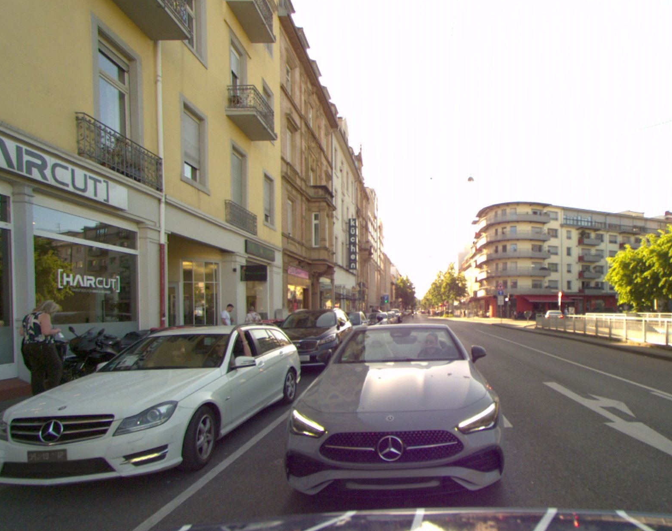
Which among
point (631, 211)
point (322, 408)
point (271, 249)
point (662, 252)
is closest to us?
point (322, 408)

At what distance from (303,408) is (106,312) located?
10.3 meters

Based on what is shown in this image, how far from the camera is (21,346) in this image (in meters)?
7.12

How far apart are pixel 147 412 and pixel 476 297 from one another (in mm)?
73763

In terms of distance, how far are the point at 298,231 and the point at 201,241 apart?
9838 millimetres

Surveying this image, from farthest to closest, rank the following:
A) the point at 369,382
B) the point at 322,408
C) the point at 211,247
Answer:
the point at 211,247 > the point at 369,382 > the point at 322,408

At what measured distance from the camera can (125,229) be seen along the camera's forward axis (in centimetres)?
1072

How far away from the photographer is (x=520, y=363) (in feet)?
34.5

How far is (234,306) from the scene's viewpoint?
15449mm

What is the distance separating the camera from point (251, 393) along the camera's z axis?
538 centimetres

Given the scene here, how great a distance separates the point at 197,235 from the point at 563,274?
6060 centimetres

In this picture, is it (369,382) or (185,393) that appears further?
(185,393)

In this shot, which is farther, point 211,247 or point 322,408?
point 211,247

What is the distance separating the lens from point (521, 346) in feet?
49.0

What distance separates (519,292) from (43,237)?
57.8 metres

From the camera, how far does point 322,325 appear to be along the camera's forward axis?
42.8ft

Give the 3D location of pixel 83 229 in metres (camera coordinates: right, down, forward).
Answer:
(-5.83, -0.76, 11.13)

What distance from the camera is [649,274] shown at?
2556 centimetres

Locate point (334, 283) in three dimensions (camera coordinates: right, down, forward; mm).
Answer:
(160, 1444, 30884)

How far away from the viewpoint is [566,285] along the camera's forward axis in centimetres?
5778

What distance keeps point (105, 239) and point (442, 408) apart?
12.1 metres

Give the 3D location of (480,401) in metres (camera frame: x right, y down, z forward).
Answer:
(1.29, 1.21, 3.21)

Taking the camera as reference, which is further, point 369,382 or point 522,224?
point 522,224
